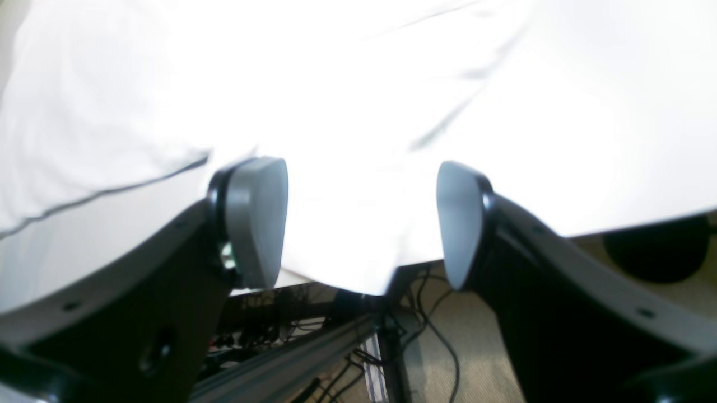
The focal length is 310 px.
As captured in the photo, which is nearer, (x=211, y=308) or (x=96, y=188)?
(x=211, y=308)

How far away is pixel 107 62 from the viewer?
1.167 ft

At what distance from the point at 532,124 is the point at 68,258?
1.441ft

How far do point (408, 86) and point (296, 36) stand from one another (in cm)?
12.1

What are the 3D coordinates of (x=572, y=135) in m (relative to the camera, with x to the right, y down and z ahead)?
(0.130, -0.041, 0.186)

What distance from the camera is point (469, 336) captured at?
822mm

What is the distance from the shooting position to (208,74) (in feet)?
0.977

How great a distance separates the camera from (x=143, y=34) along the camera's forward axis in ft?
1.130

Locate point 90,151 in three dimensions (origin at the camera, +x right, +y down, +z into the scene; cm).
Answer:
(-29.3, -5.5, 33.1)

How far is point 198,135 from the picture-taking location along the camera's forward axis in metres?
0.286

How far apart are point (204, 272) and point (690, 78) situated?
10.20 inches

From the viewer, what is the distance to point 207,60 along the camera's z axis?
0.303 m

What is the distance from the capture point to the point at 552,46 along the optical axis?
0.659ft

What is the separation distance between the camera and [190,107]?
296 mm

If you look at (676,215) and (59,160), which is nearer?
(676,215)

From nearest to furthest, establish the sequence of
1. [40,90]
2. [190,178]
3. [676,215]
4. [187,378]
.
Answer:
[187,378]
[676,215]
[190,178]
[40,90]

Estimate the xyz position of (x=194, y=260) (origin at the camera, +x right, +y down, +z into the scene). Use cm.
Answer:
(-3.9, 1.4, 7.2)

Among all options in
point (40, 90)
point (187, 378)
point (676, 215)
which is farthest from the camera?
point (40, 90)

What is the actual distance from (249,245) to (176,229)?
18 millimetres

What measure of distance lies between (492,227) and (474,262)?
0.011 m

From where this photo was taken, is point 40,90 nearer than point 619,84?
No

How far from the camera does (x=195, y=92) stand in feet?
0.977

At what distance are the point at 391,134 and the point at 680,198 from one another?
0.168 m
